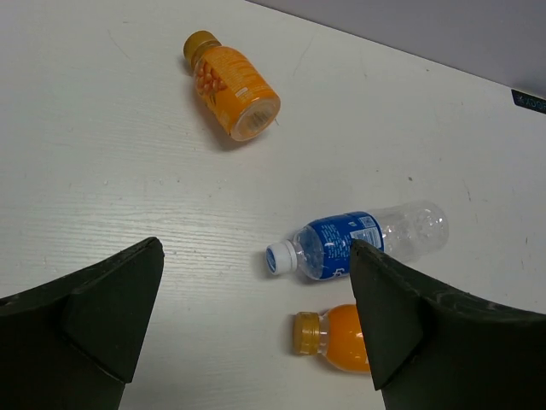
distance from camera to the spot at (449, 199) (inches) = 19
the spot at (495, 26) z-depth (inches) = 19
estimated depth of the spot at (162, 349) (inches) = 12
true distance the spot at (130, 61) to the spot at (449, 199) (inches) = 18
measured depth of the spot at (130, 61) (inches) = 14
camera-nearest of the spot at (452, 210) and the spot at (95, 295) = spot at (95, 295)
